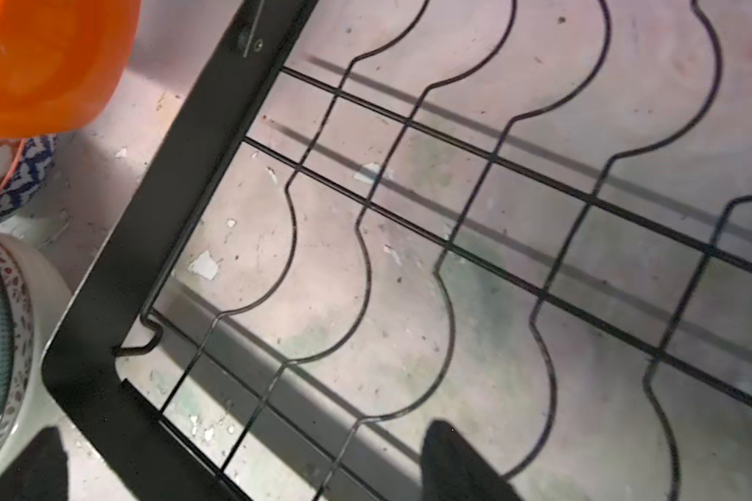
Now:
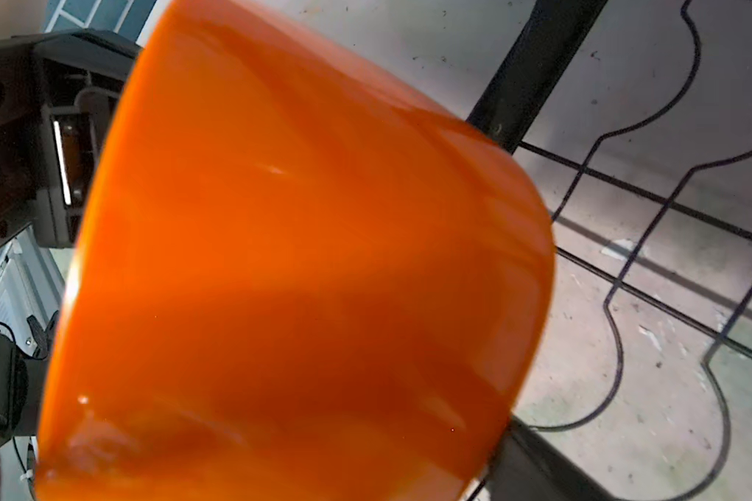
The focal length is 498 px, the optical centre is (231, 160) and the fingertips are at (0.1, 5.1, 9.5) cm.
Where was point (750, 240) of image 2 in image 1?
[470, 153]
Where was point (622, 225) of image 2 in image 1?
[370, 149]
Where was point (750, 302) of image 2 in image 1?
[468, 212]
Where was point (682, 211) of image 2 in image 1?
[419, 129]
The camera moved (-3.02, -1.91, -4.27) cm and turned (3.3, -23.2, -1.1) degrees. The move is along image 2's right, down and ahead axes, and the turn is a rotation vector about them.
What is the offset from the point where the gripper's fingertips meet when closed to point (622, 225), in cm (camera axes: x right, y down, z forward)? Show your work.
Match in image 1: (370, 149)
Lens distortion: small, but non-square pixels can throw off triangulation
Depth by eye ≈ 23.5 cm
Right of the camera ≈ 18.5 cm
Down from the camera ≈ 2.8 cm
Offset = (right, down, depth) - fingertips = (18.5, 2.8, 23.5) - (0.1, 5.1, 9.5) = (18.4, -2.3, 14.0) cm
Would closing now pinch that exact spot? no
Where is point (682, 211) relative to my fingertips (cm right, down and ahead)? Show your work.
Match in image 1: (419, 129)
Lens distortion: small, but non-square pixels can throw off triangulation
Depth by eye ≈ 21.2 cm
Right of the camera ≈ 19.3 cm
Down from the camera ≈ 2.0 cm
Offset = (right, down, depth) - fingertips = (19.3, 2.0, 21.2) - (0.1, 5.1, 9.5) = (19.2, -3.1, 11.7) cm
Would closing now pinch that exact spot? no
